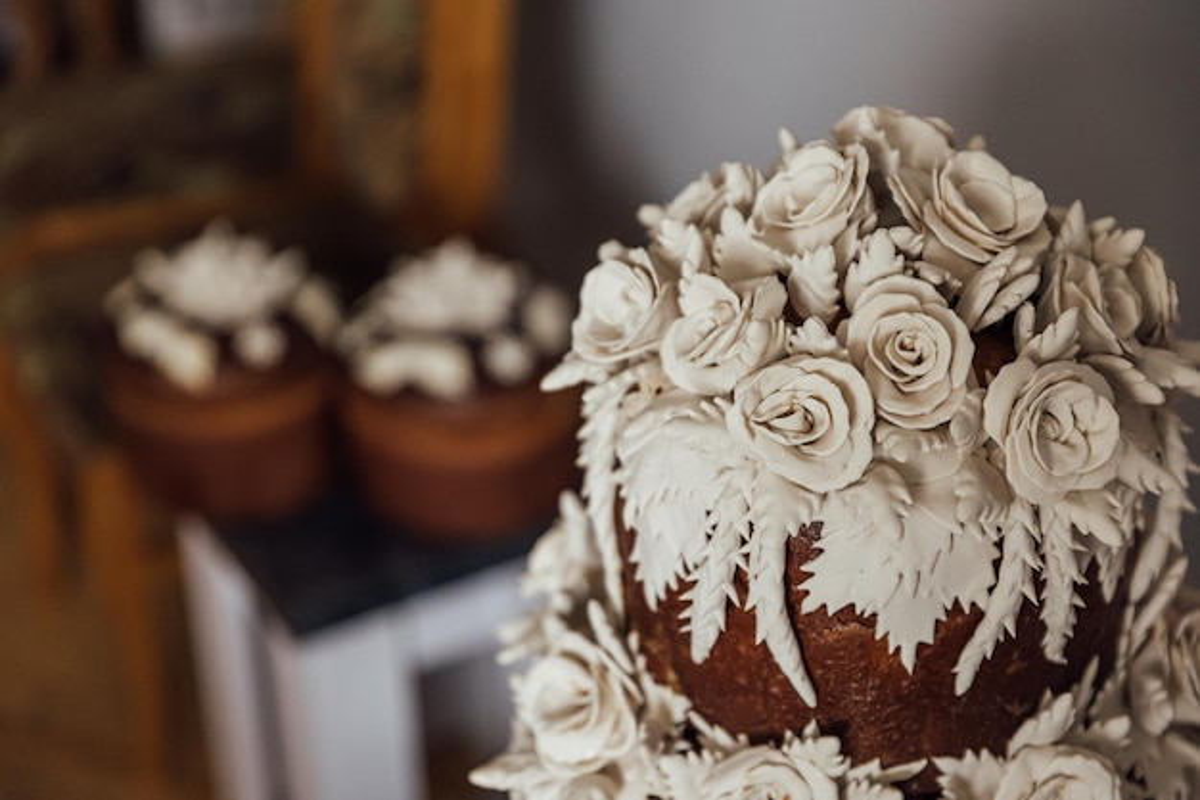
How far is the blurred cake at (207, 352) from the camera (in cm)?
146.9
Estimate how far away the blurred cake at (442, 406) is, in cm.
142.2
